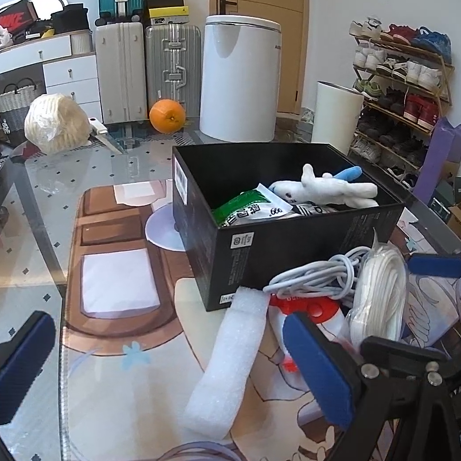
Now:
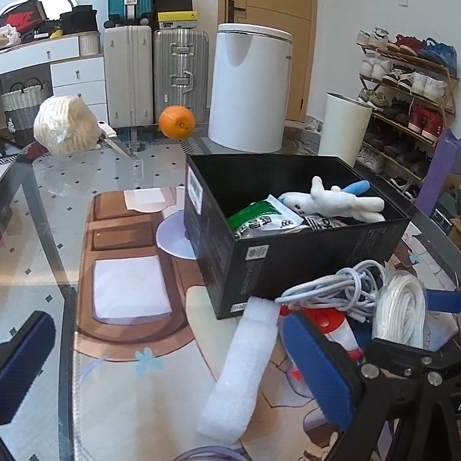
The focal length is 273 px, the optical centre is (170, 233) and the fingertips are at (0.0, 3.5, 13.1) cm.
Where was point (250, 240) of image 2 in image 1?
[234, 228]
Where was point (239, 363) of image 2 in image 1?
[225, 355]
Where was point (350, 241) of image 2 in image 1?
[341, 227]
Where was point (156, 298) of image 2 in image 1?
[144, 291]
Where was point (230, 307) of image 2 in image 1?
[219, 298]
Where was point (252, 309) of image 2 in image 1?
[240, 300]
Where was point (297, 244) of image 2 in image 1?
[286, 231]
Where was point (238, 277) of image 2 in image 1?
[224, 267]
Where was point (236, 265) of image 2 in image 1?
[220, 254]
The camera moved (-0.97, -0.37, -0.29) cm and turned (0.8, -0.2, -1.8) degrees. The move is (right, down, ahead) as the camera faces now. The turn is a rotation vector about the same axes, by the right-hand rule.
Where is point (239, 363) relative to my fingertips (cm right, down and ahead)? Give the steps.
Match in image 1: (225, 355)
Lens distortion: too large to triangulate
Depth ≈ 12.9 cm
Right of the camera ≈ 3.7 cm
Down from the camera ≈ 6.8 cm
Offset = (right, down, depth) - fingertips = (3.7, 6.8, 12.9) - (0.0, 3.5, 13.1) = (3.7, 3.3, -0.2) cm
Between the fingers? no
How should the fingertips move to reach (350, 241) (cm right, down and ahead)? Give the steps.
Match in image 1: (341, 227)
Lens distortion: too large to triangulate
Depth ≈ 16.3 cm
Right of the camera ≈ 12.8 cm
Down from the camera ≈ 0.5 cm
Offset = (right, down, depth) - fingertips = (12.8, 0.5, 16.3) - (0.0, 3.5, 13.1) = (12.8, -3.0, 3.2) cm
Between the fingers? no
